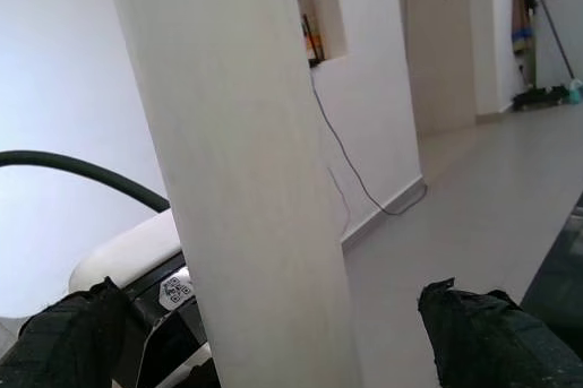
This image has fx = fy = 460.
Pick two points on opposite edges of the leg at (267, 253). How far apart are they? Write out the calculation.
Physical size ≈ 2.8 cm
Opposite edges: (189, 269), (337, 240)
Size in the image = √((337 - 189)² + (269 - 240)²) = 151 px
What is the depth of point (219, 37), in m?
0.067
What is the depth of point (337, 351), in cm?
8.5
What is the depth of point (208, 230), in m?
0.078
